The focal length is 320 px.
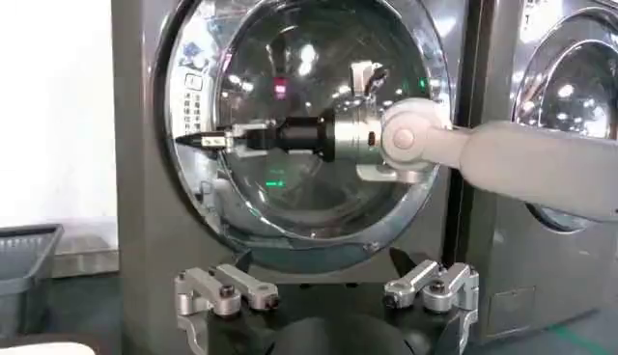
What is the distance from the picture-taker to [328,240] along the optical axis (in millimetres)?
597

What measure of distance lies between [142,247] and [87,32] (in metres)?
0.87

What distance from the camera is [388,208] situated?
0.63 m

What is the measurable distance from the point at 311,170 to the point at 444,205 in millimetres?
358

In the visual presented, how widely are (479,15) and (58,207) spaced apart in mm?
1356

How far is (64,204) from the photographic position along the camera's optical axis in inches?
42.32

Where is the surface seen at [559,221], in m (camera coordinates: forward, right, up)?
(0.826, 0.661, -0.114)

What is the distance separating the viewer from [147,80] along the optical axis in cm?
45.8

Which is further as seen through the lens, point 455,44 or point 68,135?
point 68,135

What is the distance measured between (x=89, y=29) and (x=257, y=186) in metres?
0.88

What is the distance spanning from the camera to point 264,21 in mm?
532

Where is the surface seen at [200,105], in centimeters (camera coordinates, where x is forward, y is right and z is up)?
(50.4, -16.8, 11.4)

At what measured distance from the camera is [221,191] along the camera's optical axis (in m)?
0.53

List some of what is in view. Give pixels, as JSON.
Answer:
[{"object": "round white joint ball", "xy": [410, 138]}]

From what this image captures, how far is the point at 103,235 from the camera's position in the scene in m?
1.14

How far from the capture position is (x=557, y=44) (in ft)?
2.44

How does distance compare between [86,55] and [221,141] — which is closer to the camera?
[221,141]

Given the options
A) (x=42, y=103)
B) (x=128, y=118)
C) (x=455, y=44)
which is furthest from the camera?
(x=42, y=103)
